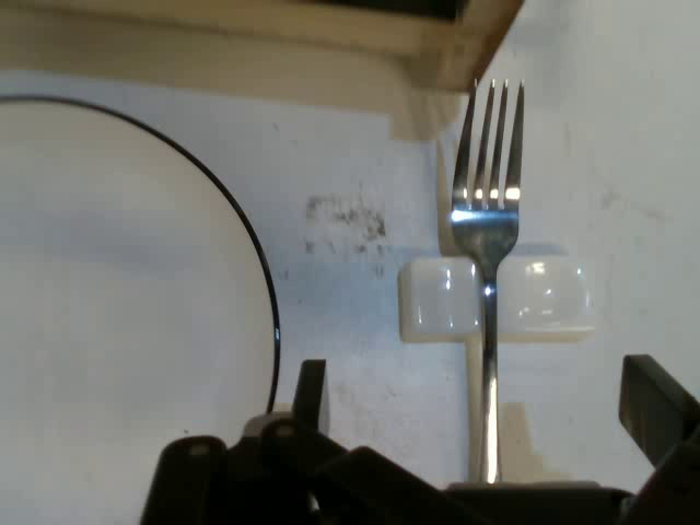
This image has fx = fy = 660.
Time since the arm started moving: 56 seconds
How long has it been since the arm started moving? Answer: 56 seconds
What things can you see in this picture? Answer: I can see a fork propped on a glossy white rest, part of a round plate, the edge of a wooden object and a dark gripper on a pale surface.
Distance of the spot at x=594, y=369 from camera < 40cm? Answer: Yes.
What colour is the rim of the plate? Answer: Black
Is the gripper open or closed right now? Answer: The gripper is open.
